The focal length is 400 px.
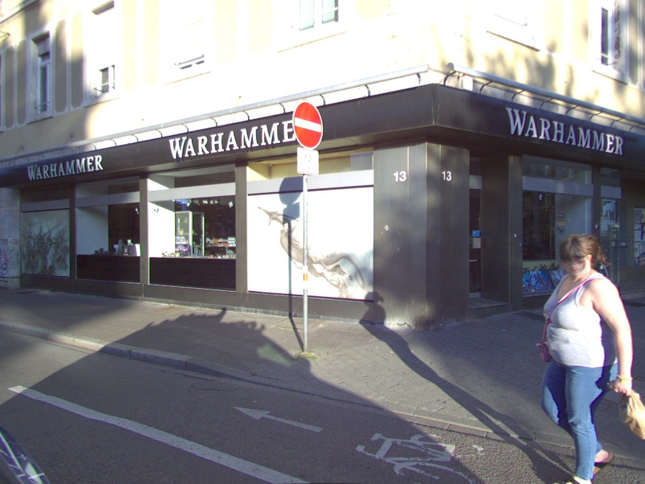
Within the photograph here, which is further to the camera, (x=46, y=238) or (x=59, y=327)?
(x=46, y=238)

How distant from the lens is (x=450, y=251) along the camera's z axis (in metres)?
6.51

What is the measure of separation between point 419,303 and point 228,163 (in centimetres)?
477

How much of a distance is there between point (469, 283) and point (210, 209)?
11.4 m

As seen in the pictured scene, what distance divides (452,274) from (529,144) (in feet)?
8.86

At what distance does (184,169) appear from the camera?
9036mm

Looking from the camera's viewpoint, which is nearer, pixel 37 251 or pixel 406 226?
pixel 406 226

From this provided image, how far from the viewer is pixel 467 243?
6.71 metres

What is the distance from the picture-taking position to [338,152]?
727 cm

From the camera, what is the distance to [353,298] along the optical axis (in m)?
7.01

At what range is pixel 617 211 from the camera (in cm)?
898

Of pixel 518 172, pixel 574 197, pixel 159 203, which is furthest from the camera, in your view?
pixel 159 203

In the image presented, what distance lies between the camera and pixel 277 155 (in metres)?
7.71

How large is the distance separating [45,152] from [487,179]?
1077cm

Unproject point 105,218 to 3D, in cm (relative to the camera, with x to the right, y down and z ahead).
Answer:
(-652, -67, 1206)

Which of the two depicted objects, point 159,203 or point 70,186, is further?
point 70,186

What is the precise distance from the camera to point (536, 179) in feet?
24.6

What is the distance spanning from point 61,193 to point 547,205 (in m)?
14.9

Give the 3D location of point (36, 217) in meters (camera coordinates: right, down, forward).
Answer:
(-8.79, -0.75, 12.39)

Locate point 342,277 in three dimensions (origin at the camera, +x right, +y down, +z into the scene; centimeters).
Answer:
(35, 61, 707)

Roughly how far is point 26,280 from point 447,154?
43.2 ft

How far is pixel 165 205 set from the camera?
10137mm

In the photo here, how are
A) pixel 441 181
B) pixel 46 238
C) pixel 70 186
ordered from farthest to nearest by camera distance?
1. pixel 46 238
2. pixel 70 186
3. pixel 441 181
